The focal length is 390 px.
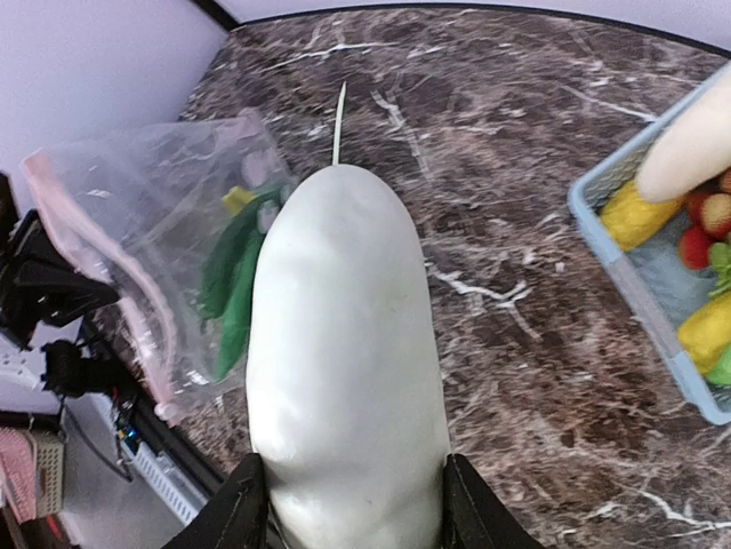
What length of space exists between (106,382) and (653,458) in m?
0.762

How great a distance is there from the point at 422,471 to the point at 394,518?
1.3 cm

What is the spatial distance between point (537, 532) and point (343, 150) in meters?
0.470

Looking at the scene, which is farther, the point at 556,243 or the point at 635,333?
the point at 556,243

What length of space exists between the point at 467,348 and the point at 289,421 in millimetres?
294

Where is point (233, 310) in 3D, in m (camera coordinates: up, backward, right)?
(-0.030, -0.318, -0.102)

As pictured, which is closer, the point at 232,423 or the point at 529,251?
the point at 529,251

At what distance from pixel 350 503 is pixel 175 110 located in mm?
875

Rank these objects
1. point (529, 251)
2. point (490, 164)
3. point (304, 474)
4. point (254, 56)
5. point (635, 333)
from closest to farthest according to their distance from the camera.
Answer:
point (304, 474)
point (635, 333)
point (529, 251)
point (490, 164)
point (254, 56)

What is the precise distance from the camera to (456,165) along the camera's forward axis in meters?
0.398

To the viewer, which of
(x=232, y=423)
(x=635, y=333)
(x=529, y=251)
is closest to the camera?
(x=635, y=333)

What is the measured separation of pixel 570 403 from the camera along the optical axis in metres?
0.291

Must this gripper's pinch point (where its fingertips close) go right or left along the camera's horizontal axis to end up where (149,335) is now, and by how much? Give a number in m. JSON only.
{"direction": "left", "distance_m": 0.156}

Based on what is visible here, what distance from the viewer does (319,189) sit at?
10.2 centimetres

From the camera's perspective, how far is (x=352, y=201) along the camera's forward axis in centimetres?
9.9

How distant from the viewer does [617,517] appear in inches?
9.48

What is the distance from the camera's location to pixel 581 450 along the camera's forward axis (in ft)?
0.903

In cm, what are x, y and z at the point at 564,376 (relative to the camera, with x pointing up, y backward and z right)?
(-8.8, -30.0, 18.3)

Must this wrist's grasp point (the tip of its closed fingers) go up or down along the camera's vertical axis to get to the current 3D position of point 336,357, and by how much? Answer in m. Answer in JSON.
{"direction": "up", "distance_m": 0.034}

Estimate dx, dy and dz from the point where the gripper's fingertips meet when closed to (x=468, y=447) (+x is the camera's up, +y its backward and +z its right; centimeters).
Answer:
(-10.5, -22.9, 10.3)

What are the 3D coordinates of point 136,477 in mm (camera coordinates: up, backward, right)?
(-335, -519, -362)

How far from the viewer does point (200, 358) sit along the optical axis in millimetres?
296

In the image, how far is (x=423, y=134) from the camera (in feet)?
1.396

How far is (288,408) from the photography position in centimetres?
8.2

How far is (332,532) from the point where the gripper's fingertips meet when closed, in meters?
0.020

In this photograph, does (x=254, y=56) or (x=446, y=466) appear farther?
(x=254, y=56)

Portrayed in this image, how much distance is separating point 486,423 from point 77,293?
0.360 m
